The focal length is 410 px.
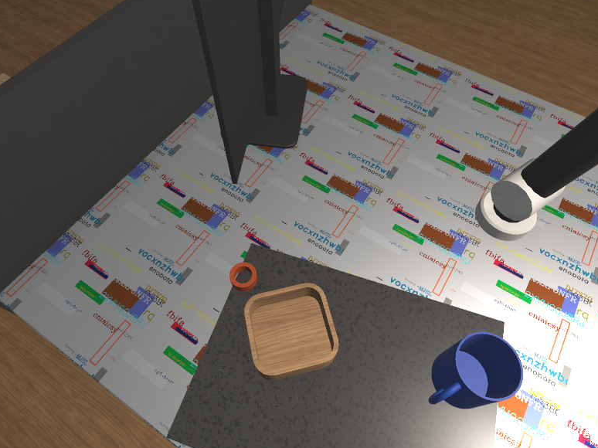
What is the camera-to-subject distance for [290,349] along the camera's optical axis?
0.670 m

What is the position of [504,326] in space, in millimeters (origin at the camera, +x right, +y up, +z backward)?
(348, -174, -697)

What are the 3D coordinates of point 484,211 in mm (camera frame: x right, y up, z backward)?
(348, 24, -768)

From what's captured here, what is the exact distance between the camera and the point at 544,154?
0.632 meters

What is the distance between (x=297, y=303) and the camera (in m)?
0.708

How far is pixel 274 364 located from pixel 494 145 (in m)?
0.653

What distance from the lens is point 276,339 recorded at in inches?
26.67

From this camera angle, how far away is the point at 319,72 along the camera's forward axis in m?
0.996

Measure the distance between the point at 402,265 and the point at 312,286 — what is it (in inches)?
7.26

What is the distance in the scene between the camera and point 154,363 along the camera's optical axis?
65.9 centimetres

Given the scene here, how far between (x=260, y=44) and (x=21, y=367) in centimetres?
143.3

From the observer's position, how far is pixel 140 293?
71.6 centimetres

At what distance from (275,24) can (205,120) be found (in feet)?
0.903

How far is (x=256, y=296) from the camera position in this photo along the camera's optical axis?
26.31 inches

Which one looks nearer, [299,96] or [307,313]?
[307,313]

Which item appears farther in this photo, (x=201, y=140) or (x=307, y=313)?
(x=201, y=140)

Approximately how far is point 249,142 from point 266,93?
0.351 feet

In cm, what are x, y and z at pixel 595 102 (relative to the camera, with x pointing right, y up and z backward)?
(155.5, 63.8, -214.7)

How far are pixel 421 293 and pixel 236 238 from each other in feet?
1.148

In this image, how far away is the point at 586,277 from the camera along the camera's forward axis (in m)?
0.743
